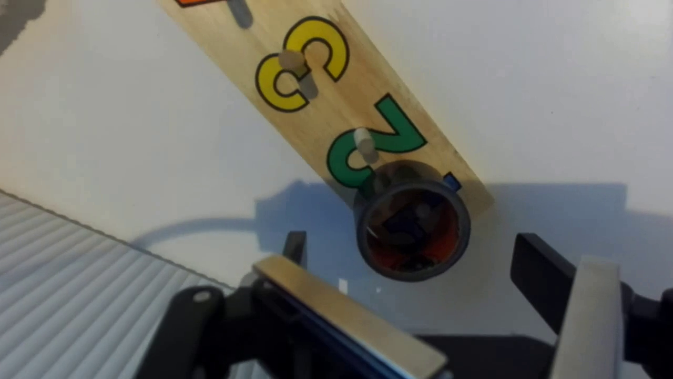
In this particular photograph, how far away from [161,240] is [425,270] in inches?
5.18

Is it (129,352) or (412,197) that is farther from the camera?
(412,197)

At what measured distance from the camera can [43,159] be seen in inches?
7.18

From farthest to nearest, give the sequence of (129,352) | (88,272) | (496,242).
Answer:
(496,242), (88,272), (129,352)

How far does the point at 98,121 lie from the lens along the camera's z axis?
0.578ft

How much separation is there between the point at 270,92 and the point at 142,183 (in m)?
0.080

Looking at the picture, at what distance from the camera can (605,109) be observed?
172mm

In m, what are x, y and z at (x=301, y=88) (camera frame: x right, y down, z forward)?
(-0.015, -0.043, 0.160)

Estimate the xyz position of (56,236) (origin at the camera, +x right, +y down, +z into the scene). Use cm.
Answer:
(-12.7, 2.0, 17.4)

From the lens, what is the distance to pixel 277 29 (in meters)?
0.151

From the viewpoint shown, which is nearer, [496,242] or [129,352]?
[129,352]

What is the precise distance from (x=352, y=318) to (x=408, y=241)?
9.0 centimetres

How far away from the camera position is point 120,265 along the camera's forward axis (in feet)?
0.583

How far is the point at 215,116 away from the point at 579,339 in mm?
156

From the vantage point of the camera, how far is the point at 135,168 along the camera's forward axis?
0.184 m

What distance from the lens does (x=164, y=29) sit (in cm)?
16.2

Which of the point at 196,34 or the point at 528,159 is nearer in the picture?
the point at 196,34

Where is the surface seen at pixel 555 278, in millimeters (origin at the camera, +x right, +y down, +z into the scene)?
(75, 30, 133)

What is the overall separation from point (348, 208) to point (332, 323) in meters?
0.107

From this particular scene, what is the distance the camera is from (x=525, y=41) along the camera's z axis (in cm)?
16.3

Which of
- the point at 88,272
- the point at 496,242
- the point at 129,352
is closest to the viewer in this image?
the point at 129,352

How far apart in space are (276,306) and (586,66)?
162 millimetres

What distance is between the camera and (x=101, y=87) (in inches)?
6.72
